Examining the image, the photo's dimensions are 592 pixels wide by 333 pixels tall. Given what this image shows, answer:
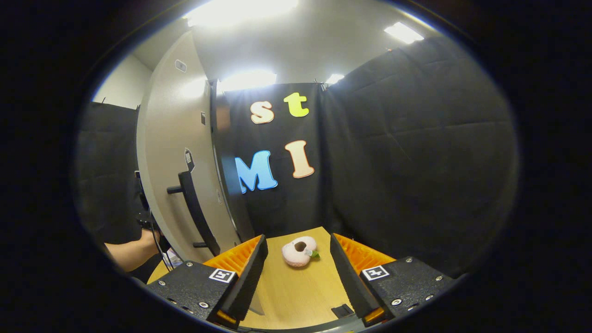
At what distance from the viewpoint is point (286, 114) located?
3.790 ft

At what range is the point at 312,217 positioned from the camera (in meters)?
1.050

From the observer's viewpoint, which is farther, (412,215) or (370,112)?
(370,112)

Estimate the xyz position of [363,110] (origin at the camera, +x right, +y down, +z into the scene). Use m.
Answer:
(0.439, -0.446, 0.829)

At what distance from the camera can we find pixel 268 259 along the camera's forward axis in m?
0.625

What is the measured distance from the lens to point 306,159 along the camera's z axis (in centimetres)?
110.4

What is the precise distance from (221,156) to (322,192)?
80.6 centimetres

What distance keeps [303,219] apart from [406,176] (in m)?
0.770

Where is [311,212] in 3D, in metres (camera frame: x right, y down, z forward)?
(0.114, 0.356, 1.054)

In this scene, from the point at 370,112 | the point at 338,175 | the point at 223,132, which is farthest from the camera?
the point at 338,175

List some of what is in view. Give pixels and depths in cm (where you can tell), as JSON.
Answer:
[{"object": "wooden table", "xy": [296, 296]}, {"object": "open door", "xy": [170, 153], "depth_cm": 15.8}]

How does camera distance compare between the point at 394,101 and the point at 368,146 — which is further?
the point at 368,146

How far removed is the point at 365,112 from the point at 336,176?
555 millimetres

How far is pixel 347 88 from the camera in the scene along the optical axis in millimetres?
913

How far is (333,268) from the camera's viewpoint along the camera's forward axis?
504 millimetres

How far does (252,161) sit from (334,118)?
2.386 ft

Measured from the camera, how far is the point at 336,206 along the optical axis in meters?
1.066

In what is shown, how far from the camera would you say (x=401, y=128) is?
2.023 ft
